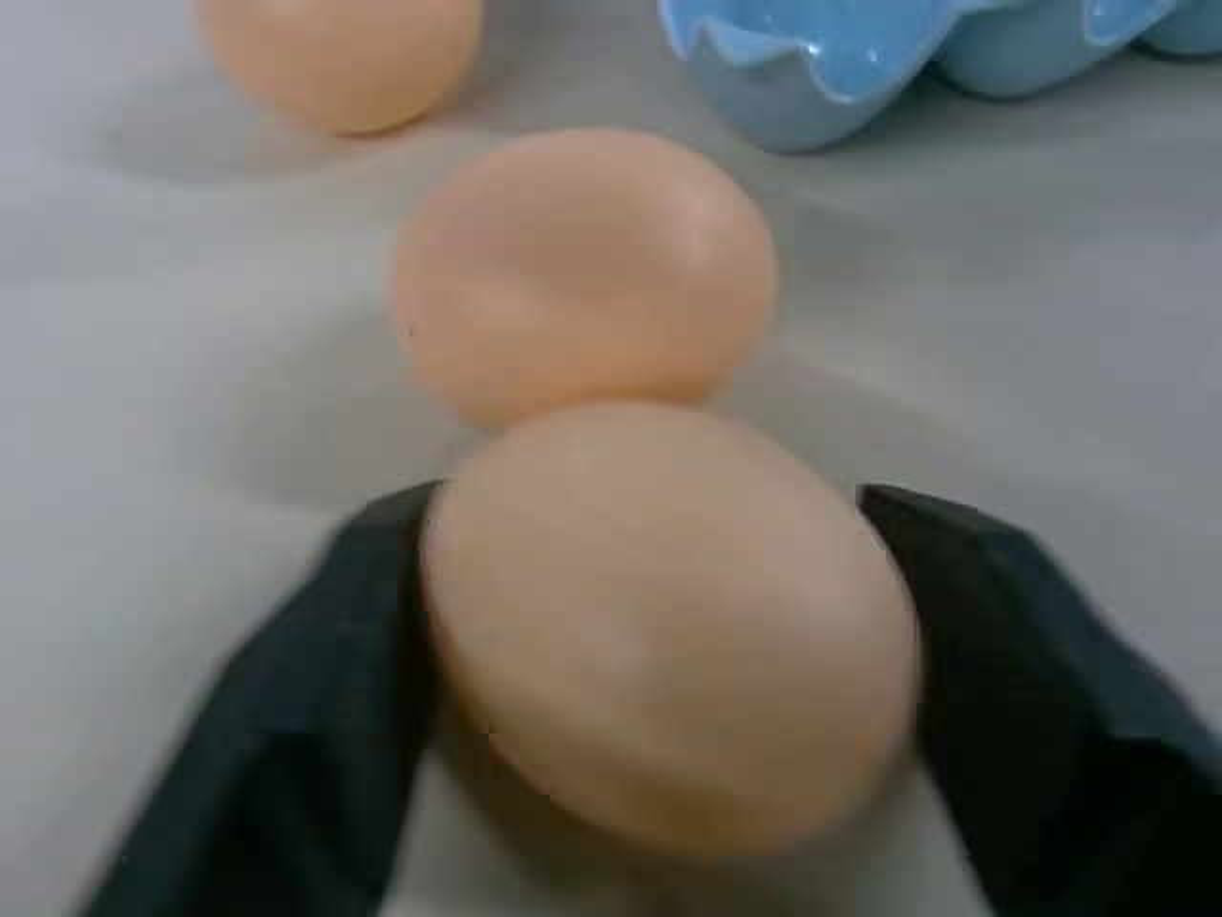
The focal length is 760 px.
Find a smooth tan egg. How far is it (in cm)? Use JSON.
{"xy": [676, 629], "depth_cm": 6.6}
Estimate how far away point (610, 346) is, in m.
0.09
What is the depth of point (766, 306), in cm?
9.8
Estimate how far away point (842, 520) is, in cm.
7.6
